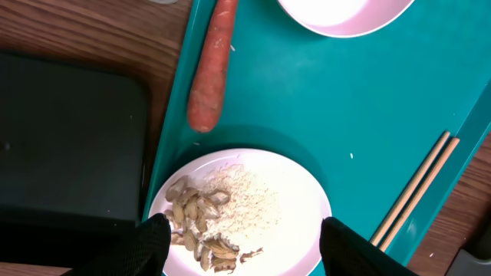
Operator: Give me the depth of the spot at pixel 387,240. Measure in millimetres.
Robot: The camera depth at the spot at pixel 387,240 is 288 millimetres.
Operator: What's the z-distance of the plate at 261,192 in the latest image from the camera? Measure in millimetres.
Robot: The plate at 261,192 in the latest image has a depth from the camera of 252 millimetres.
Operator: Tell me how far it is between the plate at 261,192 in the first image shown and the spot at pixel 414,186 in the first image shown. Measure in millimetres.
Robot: The 3D distance between the plate at 261,192 in the first image shown and the spot at pixel 414,186 in the first image shown comes to 169 millimetres.
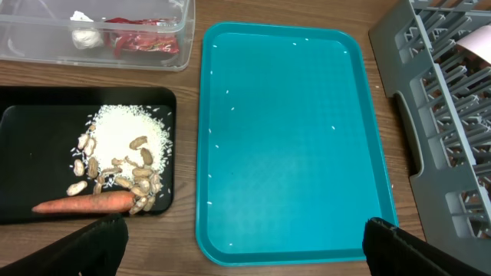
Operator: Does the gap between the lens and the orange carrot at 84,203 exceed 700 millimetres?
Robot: Nope.
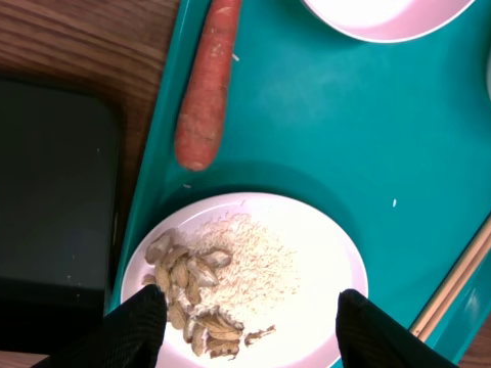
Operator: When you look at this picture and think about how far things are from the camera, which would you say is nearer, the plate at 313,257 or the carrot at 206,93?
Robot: Measured from the camera, the closer of the plate at 313,257 and the carrot at 206,93 is the carrot.
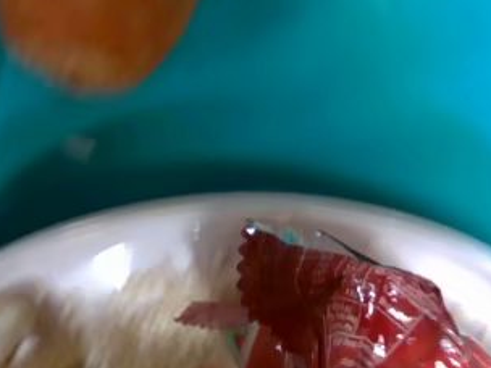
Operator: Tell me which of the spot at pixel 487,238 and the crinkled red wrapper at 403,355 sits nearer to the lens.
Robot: Measured from the camera, the closer of the spot at pixel 487,238 and the crinkled red wrapper at 403,355 is the crinkled red wrapper at 403,355.
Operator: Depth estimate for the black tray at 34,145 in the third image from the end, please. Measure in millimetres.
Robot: The distance from the camera to the black tray at 34,145 in the third image from the end comes out to 355 millimetres.
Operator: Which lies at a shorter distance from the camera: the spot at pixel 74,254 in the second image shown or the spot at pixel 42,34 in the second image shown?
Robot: Measured from the camera, the closer of the spot at pixel 74,254 in the second image shown and the spot at pixel 42,34 in the second image shown is the spot at pixel 74,254 in the second image shown.
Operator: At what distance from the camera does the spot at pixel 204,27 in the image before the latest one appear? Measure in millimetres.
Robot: The spot at pixel 204,27 in the image before the latest one has a depth from the camera of 199 millimetres.
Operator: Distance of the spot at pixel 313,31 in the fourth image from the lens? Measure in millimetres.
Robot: Relative to the camera, the spot at pixel 313,31 in the fourth image sits at a depth of 98 millimetres.
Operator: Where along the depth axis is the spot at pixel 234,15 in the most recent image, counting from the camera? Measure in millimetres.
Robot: Along the camera's viewing axis, the spot at pixel 234,15 in the most recent image is 98 millimetres out.
